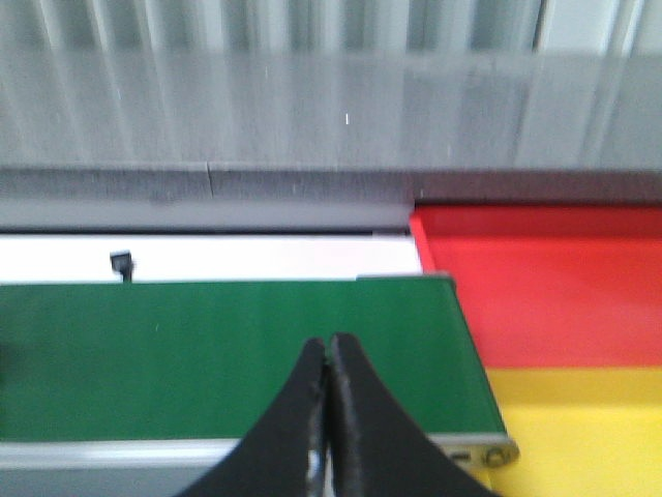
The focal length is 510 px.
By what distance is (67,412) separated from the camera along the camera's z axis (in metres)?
0.296

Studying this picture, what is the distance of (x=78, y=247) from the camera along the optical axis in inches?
22.49

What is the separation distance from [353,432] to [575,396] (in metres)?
0.360

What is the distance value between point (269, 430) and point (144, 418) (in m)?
0.247

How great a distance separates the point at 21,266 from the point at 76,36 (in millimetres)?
736

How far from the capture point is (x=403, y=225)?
0.588m

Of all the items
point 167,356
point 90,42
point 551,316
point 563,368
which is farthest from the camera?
point 90,42

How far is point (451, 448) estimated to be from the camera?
0.917ft

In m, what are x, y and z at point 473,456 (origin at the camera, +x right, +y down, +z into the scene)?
(0.080, 0.121, 0.282)

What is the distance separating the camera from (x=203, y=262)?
1.785ft

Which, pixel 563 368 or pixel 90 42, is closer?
pixel 563 368

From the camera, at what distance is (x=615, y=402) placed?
0.378m

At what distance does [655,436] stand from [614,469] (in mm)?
47

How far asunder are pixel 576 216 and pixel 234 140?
0.395 meters

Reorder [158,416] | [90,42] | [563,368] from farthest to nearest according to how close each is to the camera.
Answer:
1. [90,42]
2. [563,368]
3. [158,416]

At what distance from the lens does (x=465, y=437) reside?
0.280 meters

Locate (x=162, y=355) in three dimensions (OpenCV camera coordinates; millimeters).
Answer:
(-108, 78, 334)

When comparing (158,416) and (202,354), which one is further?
(202,354)

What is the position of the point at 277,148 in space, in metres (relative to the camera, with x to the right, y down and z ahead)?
(-0.057, -0.099, 0.576)

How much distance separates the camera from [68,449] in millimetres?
280

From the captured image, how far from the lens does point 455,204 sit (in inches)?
22.25

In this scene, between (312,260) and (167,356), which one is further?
(312,260)

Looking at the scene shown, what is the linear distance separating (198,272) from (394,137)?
0.275m
